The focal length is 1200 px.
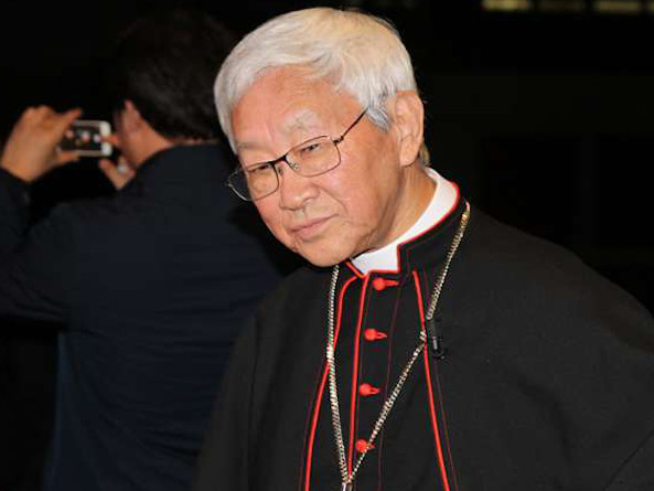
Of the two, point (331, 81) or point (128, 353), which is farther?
point (128, 353)

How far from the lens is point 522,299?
1.93 meters

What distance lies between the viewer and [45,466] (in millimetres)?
2748

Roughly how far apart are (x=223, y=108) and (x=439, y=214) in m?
0.42

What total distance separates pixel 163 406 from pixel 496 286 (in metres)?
0.97

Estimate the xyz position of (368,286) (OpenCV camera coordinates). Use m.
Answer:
(0.08, 0.07, 2.18)

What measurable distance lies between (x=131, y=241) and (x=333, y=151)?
2.84 ft

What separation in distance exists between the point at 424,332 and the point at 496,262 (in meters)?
0.17

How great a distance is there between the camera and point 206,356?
107 inches

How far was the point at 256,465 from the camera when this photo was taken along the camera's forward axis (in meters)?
2.18

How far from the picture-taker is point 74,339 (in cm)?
269

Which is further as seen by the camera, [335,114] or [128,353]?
[128,353]

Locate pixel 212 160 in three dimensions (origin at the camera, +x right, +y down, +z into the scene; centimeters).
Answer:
(-26, -19, 275)

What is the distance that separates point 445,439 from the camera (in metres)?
1.92

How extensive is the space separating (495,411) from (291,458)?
41 cm

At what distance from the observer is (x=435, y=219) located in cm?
209

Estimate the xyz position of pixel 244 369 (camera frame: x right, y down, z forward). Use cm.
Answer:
(-16, 23, 226)

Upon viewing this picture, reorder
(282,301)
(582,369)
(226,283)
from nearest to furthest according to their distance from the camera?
(582,369) < (282,301) < (226,283)

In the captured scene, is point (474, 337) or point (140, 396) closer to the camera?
point (474, 337)

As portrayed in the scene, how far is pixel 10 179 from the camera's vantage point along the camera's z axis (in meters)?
2.83

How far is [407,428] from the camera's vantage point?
1.99 m

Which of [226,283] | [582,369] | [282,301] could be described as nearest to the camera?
[582,369]

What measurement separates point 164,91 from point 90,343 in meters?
0.59
